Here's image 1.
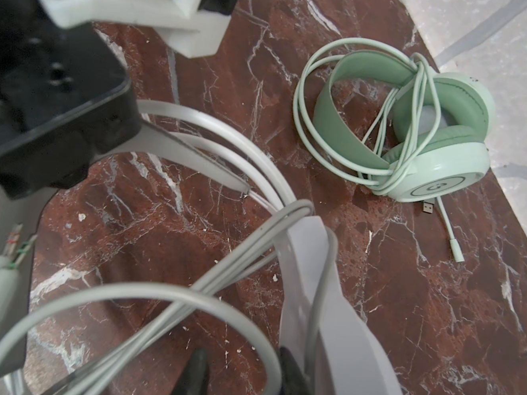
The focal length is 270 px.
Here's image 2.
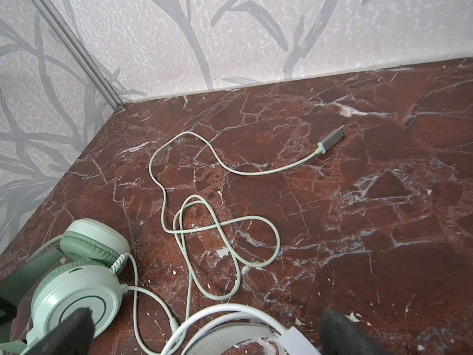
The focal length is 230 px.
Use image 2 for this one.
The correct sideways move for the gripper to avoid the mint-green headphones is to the right.
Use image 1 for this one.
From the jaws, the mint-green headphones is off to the right as seen in the photo.
